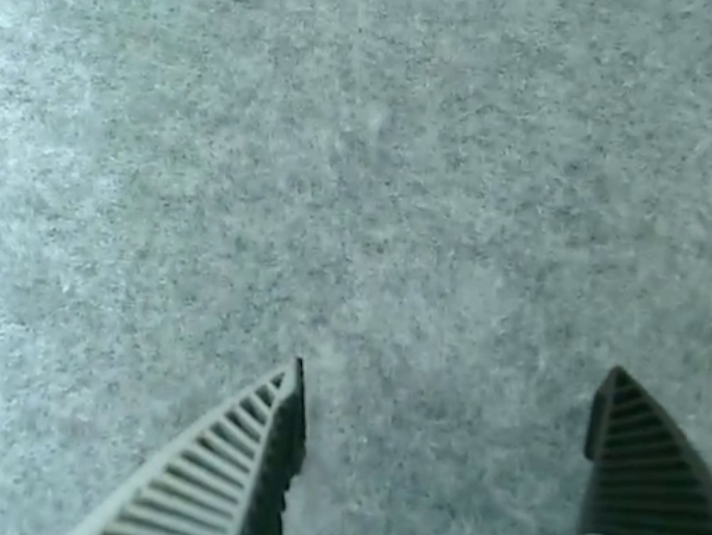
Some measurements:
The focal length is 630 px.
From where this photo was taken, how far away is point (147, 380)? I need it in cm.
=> 16.5
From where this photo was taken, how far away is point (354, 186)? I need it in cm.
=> 19.1
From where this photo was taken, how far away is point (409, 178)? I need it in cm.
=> 19.4
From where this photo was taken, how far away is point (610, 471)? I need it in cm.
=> 9.8
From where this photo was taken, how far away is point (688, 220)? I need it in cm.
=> 19.8
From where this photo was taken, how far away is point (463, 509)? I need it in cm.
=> 16.2
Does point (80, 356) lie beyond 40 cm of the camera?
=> no
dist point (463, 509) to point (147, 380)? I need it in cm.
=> 8.7
